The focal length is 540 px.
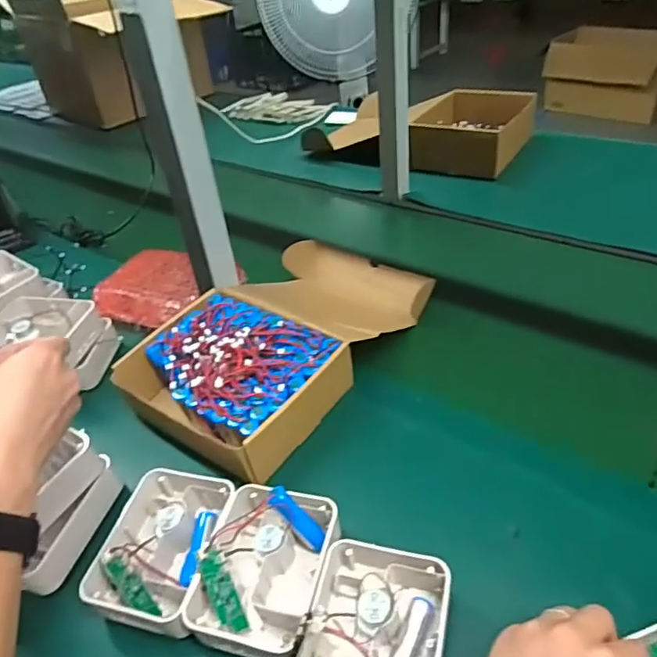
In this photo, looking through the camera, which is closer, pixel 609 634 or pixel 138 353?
pixel 609 634

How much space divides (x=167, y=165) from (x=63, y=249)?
0.48 metres

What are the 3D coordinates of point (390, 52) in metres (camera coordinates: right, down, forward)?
(0.097, -0.430, 0.849)

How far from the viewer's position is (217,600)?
0.43 meters

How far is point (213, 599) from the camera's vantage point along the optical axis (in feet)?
1.43

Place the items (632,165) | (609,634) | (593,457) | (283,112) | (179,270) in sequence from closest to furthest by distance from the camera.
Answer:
1. (609,634)
2. (593,457)
3. (179,270)
4. (632,165)
5. (283,112)

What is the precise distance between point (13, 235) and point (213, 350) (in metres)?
0.64

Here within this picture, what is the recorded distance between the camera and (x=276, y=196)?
4.881 ft

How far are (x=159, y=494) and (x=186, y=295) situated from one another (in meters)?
0.29

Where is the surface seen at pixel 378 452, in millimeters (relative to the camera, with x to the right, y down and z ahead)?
(52, 131, 574)

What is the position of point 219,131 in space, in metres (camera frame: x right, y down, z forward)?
(-0.237, -0.428, 1.185)

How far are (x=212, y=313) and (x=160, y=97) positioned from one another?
0.24 m

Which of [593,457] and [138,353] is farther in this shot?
[138,353]

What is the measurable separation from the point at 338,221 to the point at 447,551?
3.351 ft

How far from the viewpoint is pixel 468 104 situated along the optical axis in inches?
46.09

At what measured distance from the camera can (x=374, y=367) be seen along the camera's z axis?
2.144ft

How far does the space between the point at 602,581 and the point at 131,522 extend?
1.340ft

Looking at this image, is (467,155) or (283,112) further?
(283,112)

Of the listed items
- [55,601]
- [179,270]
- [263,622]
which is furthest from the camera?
[179,270]

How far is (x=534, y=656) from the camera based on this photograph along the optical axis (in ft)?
1.08

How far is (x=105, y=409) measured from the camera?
2.202ft

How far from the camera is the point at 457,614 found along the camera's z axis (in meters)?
0.45

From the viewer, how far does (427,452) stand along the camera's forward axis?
0.56m
